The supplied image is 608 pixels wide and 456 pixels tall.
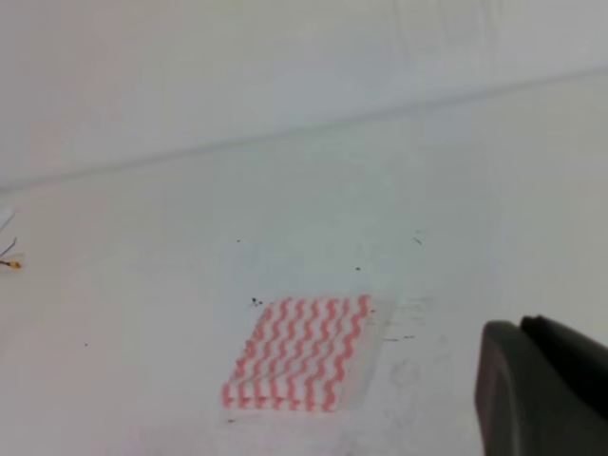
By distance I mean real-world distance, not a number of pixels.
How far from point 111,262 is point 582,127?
54.1 cm

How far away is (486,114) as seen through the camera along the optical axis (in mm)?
695

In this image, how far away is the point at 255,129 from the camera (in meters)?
0.86

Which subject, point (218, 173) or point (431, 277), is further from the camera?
point (218, 173)

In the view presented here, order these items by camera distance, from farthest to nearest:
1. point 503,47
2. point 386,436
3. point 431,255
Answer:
point 503,47 > point 431,255 > point 386,436

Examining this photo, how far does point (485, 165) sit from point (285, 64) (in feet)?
1.05

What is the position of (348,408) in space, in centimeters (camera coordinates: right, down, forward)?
(3.6, 11.0, 38.8)

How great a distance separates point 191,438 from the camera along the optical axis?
1.351 feet

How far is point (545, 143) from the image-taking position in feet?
1.97

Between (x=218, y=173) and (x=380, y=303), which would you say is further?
(x=218, y=173)

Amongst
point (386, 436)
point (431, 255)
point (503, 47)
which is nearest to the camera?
point (386, 436)

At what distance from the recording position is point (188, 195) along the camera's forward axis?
2.551ft

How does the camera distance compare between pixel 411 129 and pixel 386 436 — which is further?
pixel 411 129

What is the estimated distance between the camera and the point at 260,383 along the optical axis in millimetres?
430

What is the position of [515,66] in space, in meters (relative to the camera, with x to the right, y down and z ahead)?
(0.270, -0.217, 0.712)

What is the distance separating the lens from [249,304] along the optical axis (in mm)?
524

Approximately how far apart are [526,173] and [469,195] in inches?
2.29

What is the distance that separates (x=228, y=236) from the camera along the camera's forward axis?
646 mm

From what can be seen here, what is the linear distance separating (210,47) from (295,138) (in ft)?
0.55

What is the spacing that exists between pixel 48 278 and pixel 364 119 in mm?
458

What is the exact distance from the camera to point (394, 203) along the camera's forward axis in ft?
1.95

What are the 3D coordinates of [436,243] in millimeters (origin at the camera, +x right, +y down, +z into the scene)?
(127, -1, 517)

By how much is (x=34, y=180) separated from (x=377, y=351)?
809 mm
